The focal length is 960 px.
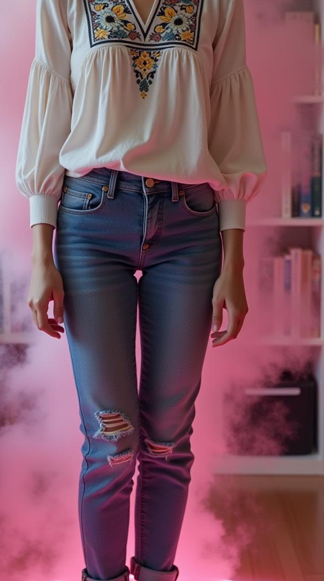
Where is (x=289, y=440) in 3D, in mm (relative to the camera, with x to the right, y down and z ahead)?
(352, 413, 2700)

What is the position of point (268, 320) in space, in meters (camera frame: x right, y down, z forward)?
(0.29, 0.08, 2.65)

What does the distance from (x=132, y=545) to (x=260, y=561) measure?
0.28m

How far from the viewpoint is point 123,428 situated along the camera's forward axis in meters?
1.51

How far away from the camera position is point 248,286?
95.1 inches

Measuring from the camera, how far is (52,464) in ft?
7.78

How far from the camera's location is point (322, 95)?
254 cm

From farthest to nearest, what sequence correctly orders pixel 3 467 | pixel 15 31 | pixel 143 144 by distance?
pixel 3 467 > pixel 15 31 > pixel 143 144

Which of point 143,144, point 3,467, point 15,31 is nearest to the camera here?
point 143,144

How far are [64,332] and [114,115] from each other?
1.50ft

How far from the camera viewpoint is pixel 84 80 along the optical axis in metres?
1.43

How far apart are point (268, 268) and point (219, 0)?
1222mm

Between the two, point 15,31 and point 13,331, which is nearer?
point 15,31

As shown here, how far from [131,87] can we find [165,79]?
0.05 m

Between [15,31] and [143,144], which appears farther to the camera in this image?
[15,31]

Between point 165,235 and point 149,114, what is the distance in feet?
0.60

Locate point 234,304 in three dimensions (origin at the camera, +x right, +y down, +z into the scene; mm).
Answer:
(114, 22, 1526)

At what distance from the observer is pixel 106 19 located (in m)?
1.44

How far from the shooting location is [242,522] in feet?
7.51

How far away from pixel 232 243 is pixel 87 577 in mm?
600

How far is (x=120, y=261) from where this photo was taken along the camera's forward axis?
1.48 metres

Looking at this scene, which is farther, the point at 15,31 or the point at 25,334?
the point at 25,334

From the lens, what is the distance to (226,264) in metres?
1.53
